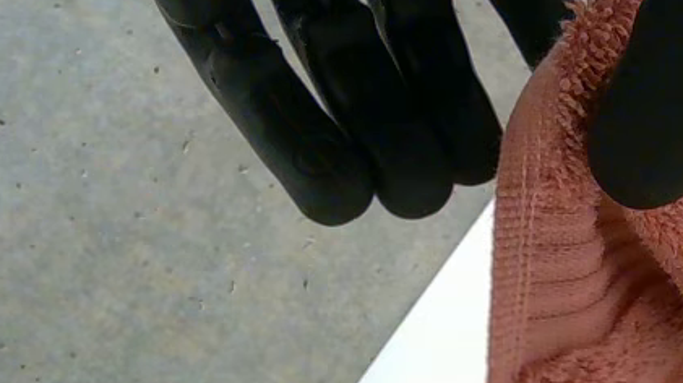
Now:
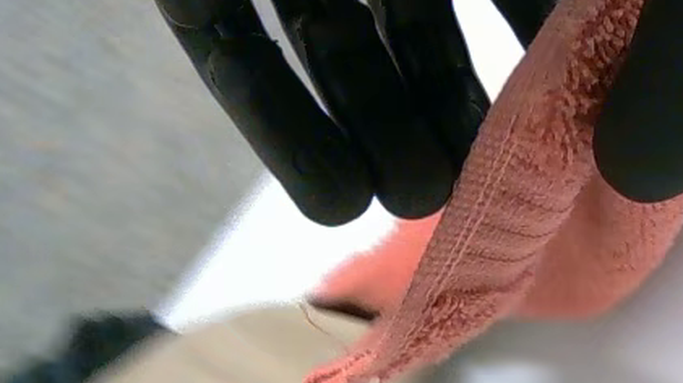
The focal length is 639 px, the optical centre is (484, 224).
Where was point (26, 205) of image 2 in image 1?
[163, 357]
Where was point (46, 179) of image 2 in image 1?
[183, 329]
